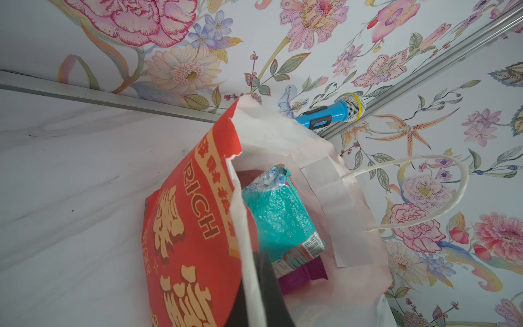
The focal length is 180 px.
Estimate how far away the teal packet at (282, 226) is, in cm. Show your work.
Real size ≈ 10.0 cm
Edge pixels: (258, 176), (301, 265)
Apparent size = sqrt((301 - 258)^2 + (265 - 176)^2) = 99 px
Distance from the camera = focal length * real size / apparent size = 180 * 10.0 / 99 = 18.2 cm
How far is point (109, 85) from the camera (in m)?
0.345
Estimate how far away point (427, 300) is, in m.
0.604
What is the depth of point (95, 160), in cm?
28.0
